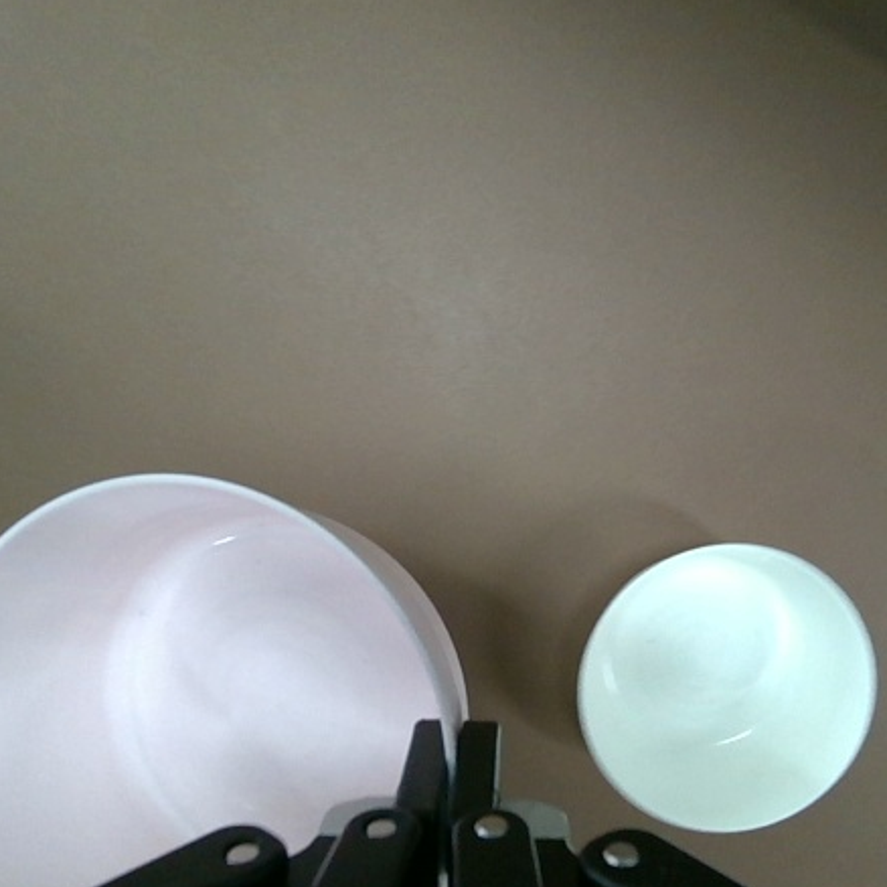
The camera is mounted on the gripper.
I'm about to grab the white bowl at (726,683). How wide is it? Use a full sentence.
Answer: The breadth of the white bowl at (726,683) is about 12.4cm.
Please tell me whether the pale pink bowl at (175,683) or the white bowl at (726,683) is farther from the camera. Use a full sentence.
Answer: For the pale pink bowl at (175,683) versus the white bowl at (726,683), the deeper object is the white bowl.
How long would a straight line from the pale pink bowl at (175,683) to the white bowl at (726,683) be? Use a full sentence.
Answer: The estimated distance from the white bowl at (726,683) to the pale pink bowl at (175,683) is 24.2cm.
